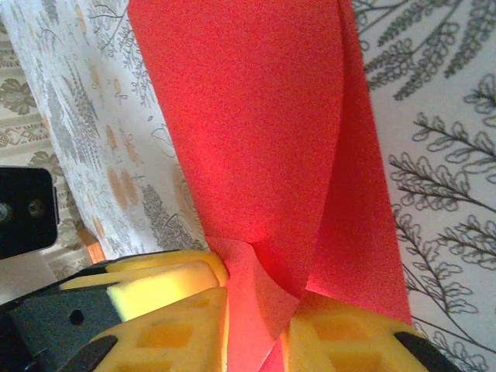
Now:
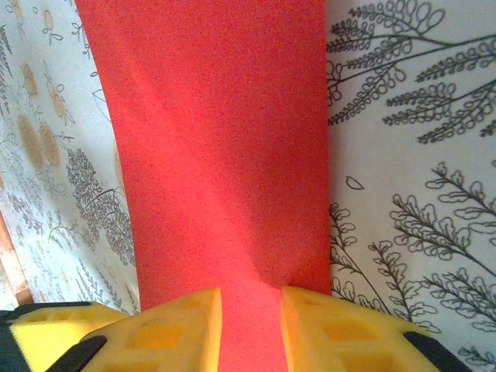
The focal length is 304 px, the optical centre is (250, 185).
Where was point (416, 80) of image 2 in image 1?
[378, 45]
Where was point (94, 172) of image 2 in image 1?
[162, 202]
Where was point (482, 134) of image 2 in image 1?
[446, 76]
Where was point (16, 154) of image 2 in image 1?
[109, 202]
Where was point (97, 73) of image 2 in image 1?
[152, 117]
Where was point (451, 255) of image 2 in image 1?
[456, 204]
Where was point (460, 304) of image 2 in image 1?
[481, 255]
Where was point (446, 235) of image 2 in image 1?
[445, 185]
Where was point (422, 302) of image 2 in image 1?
[445, 262]
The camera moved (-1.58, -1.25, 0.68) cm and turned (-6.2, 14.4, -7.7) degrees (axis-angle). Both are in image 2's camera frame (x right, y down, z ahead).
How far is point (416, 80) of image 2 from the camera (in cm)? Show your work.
Same point in image 1: (378, 45)
Lens distortion: small
Corrected for the turn = (378, 45) rotated by (6.2, -14.4, 7.7) degrees = (318, 29)
Disparity in x = 318 - 416 = -98 px
Pixels from centre = 318 - 250 = 68 px
Depth = (focal length * move right - pixels from centre * move ahead) / disparity = (304 * (-1.58) - 68 * 0.68) / (-98) = (-480.32 - 46.24) / (-98) = -526.56 / (-98) = 5.4 cm
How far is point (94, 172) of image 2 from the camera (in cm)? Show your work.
Same point in image 1: (162, 202)
Lens distortion: small
Corrected for the turn = (162, 202) rotated by (6.2, -14.4, 7.7) degrees = (71, 150)
Disparity in x = 71 - 94 = -23 px
Pixels from centre = 71 - 250 = -179 px
Depth = (focal length * move right - pixels from centre * move ahead) / disparity = (304 * (-1.58) - (-179) * 0.68) / (-23) = (-480.32 - (-121.72)) / (-23) = -358.6 / (-23) = 15.6 cm
